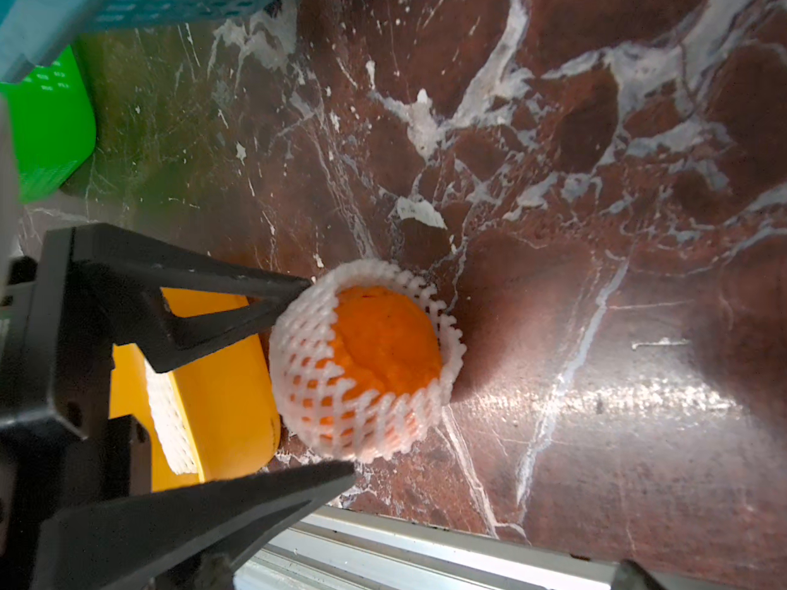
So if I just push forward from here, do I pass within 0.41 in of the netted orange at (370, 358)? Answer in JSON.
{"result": false}
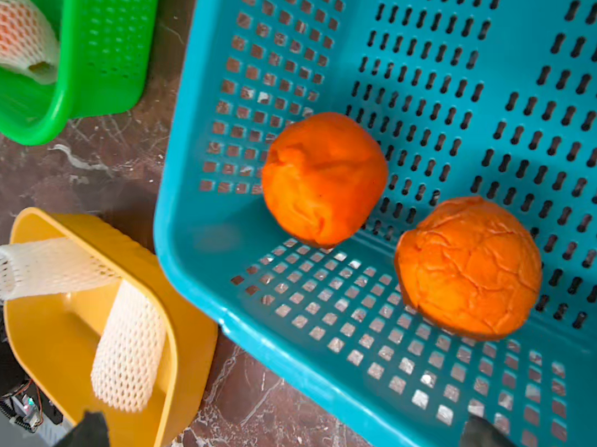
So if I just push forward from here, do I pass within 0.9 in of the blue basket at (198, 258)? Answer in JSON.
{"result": false}
